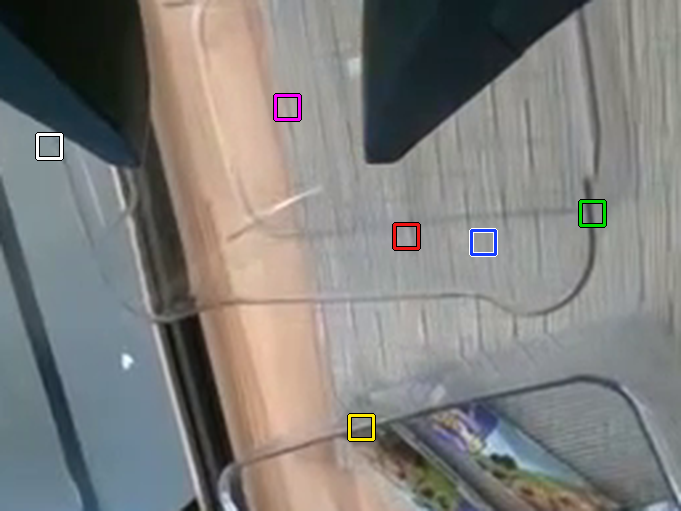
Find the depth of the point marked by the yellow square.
501 mm
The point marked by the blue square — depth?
443 mm
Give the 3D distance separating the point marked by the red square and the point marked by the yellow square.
119 mm
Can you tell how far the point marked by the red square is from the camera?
465 mm
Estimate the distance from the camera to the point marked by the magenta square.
477 mm
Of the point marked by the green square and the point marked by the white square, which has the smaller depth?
the point marked by the green square
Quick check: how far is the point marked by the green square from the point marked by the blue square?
59 mm
